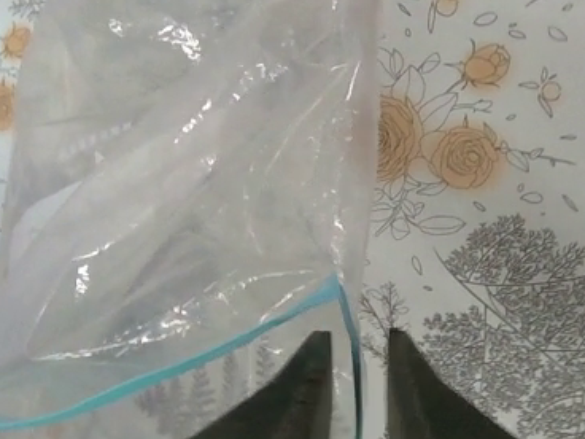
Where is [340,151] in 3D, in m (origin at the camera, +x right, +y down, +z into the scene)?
(0.022, -0.030, 0.285)

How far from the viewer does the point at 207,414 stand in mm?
317

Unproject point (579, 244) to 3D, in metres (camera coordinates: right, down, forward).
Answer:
(0.115, 0.010, 0.240)

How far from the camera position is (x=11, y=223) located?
38.5 cm

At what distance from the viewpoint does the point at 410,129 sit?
0.28 meters

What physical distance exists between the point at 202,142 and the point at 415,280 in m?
0.12

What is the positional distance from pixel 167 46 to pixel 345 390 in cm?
19.4

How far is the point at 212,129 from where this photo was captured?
1.019 ft

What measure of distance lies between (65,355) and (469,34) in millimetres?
270

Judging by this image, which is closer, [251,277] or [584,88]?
[584,88]

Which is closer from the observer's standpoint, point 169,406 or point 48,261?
point 169,406

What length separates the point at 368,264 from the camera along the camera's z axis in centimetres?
28.2

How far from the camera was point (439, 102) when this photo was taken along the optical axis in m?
0.27

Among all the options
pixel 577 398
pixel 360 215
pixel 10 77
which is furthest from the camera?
pixel 10 77

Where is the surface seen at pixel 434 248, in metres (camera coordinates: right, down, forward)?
(0.062, 0.013, 0.268)

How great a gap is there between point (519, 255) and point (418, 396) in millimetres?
171

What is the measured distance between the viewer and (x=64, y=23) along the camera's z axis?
0.37 m

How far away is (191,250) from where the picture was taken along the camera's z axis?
311 mm

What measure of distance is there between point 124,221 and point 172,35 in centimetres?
9.8

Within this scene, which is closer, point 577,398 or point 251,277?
point 577,398

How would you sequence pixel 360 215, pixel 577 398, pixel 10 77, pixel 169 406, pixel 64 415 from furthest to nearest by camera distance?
pixel 10 77 → pixel 64 415 → pixel 169 406 → pixel 360 215 → pixel 577 398

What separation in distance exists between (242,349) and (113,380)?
3.31 inches

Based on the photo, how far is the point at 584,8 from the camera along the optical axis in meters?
0.24
